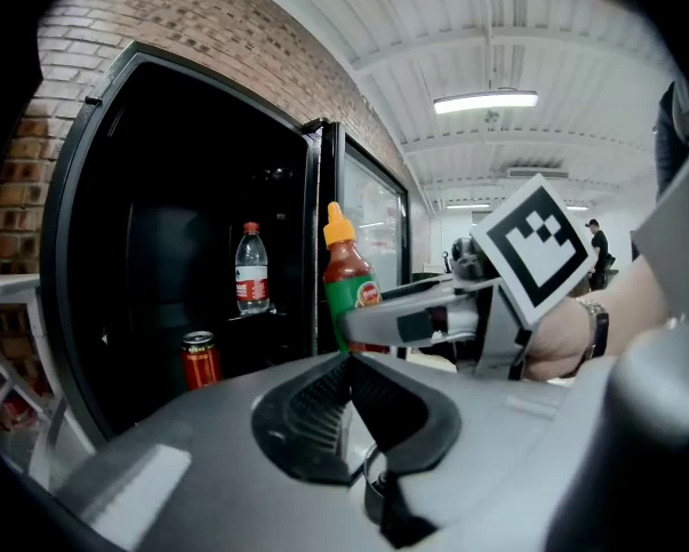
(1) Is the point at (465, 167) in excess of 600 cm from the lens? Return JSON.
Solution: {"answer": false}
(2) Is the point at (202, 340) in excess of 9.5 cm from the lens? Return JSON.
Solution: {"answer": true}
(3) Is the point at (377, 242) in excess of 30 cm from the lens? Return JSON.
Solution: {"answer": true}
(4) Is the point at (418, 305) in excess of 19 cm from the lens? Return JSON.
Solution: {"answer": false}
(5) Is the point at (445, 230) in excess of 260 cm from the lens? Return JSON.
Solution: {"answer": true}
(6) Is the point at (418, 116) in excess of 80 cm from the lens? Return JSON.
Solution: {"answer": true}
